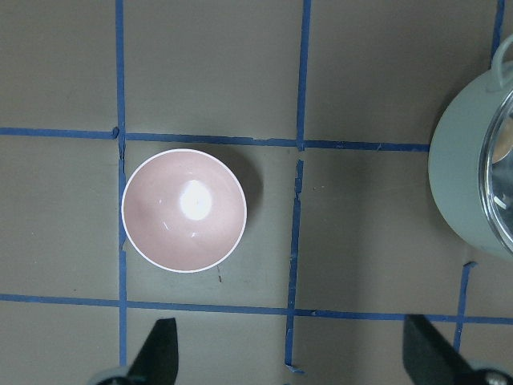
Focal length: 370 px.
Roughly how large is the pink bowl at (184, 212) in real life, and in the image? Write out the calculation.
True size ≈ 15.2 cm
Edge pixels: (122, 210), (246, 210)
Size in pixels = 246 - 122 = 124 px
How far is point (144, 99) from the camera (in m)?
0.49
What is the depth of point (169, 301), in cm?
53.1
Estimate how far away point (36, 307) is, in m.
0.54
